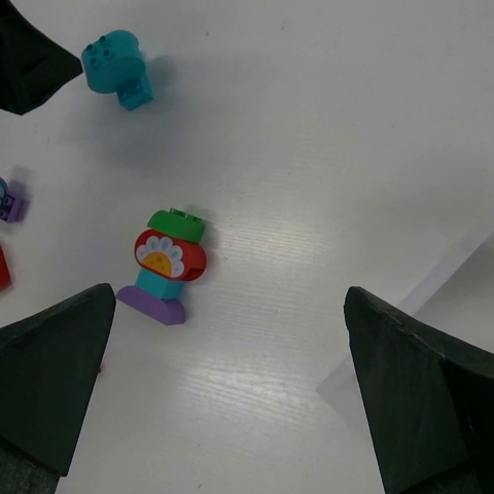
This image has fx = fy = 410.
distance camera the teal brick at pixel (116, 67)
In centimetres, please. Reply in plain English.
38.7 cm.
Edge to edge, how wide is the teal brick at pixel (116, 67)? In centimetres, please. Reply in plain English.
About 6.0 cm across.
